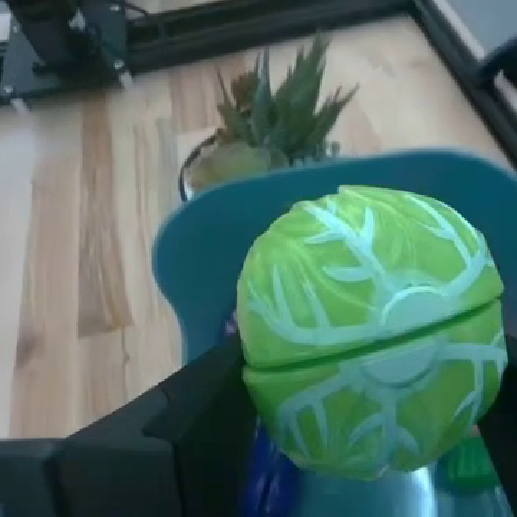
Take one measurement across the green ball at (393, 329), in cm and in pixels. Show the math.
Physical size ≈ 4.5 cm
Edge pixels: (243, 339), (501, 323)
Size in the image = √((501 - 243)² + (339 - 323)²) = 258 px
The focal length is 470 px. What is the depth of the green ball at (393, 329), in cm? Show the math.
Distance = focal length × physical size / size in the image = 470 × 4.5 / 258 = 8.2 cm
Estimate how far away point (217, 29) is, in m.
0.487
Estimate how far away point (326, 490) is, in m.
0.262
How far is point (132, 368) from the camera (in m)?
0.311
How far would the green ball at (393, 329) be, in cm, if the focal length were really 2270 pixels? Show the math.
Distance = focal length × physical size / size in the image = 2270 × 4.5 / 258 = 39.6 cm
